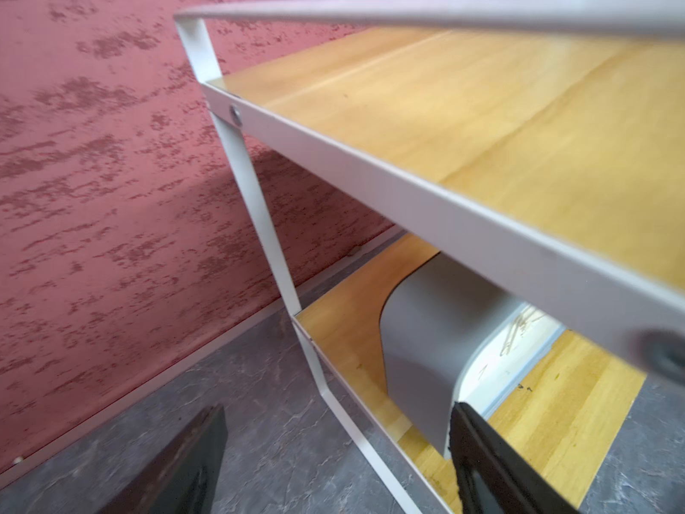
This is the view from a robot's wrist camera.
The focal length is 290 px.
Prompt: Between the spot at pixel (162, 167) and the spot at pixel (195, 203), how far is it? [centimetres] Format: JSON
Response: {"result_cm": 5}

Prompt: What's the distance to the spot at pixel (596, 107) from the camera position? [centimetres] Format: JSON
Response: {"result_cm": 7}

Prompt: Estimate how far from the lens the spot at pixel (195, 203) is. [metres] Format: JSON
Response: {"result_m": 0.34}

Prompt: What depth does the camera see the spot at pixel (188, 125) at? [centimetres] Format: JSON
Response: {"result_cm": 29}

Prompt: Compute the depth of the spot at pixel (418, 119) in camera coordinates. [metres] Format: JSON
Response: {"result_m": 0.08}

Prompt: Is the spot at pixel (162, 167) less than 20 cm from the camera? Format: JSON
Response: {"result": false}

